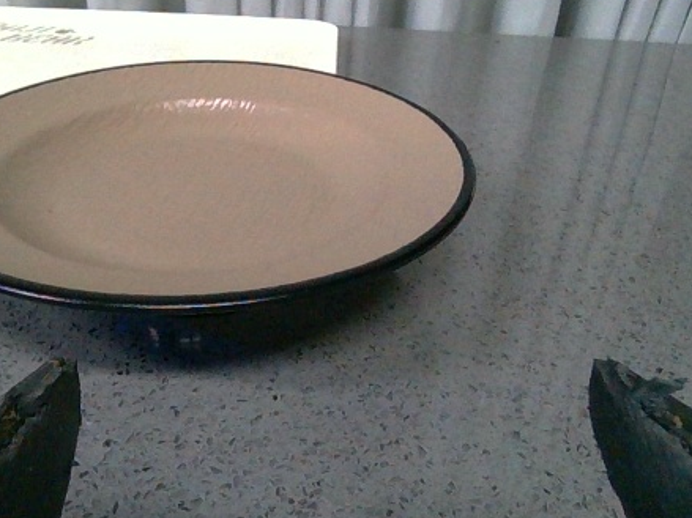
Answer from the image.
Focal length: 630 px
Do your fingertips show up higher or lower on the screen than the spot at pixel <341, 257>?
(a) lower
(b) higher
a
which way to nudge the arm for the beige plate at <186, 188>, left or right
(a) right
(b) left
b
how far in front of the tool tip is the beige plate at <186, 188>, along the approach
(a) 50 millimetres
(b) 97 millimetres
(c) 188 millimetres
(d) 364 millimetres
c
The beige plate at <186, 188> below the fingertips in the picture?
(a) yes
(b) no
b
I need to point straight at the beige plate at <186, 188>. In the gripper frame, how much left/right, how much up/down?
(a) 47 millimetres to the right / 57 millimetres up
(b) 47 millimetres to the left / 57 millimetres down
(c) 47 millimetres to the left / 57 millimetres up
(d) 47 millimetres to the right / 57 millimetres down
b
